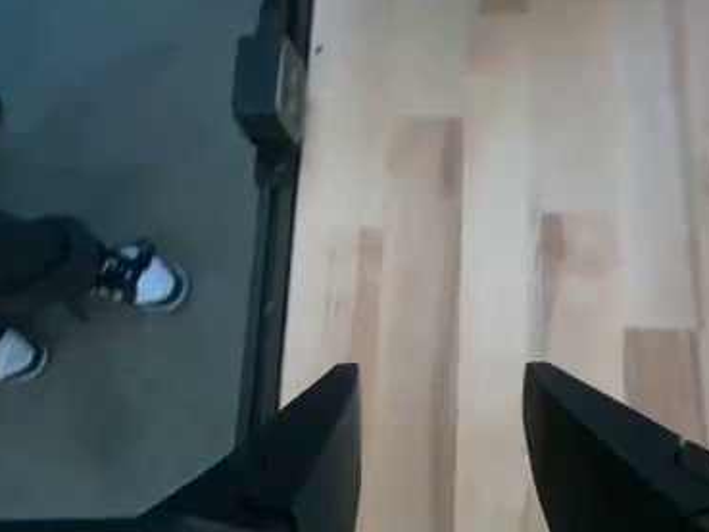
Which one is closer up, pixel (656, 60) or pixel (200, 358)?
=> Pixel (656, 60).
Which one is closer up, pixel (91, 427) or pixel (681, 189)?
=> Pixel (681, 189).
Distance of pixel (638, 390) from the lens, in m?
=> 0.32 m.
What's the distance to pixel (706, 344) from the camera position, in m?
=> 0.32 m.
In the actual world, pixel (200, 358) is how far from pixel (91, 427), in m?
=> 0.24 m.
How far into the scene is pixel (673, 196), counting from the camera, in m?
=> 0.34 m.
